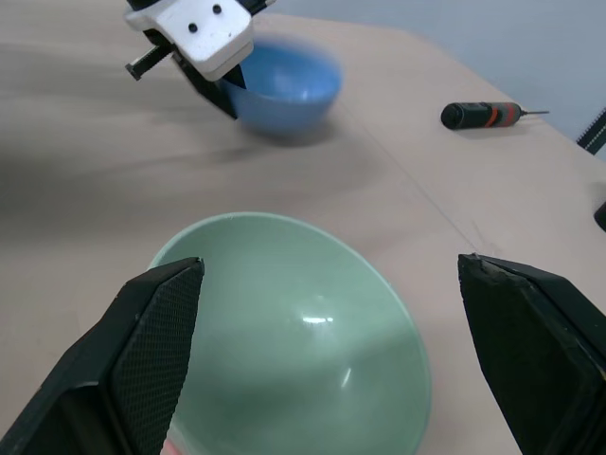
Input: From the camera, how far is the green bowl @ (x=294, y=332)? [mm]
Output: 232 millimeters.
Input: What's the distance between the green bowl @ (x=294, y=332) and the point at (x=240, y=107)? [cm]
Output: 19.9 centimeters.
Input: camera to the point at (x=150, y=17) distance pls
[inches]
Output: 9.3 inches.
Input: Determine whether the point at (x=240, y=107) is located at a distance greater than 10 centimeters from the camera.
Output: Yep.
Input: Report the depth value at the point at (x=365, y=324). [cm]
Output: 21.7 centimeters.
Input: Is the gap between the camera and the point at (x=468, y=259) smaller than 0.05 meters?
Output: Nope.
